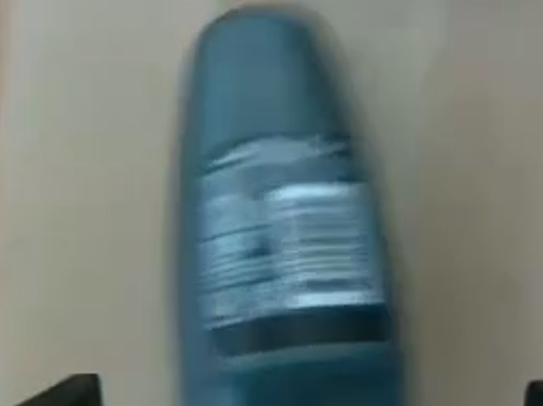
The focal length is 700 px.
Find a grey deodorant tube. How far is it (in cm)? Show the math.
Location: (290, 398)
Edges: (178, 326), (394, 311)
Apparent size = sqrt((394 - 178)^2 + (326 - 311)^2) = 217 px
Real size ≈ 3.9 cm
Depth = focal length * real size / apparent size = 700 * 3.9 / 217 = 12.6 cm
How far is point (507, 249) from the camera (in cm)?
15.7
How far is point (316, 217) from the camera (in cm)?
12.3
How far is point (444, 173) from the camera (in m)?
0.15
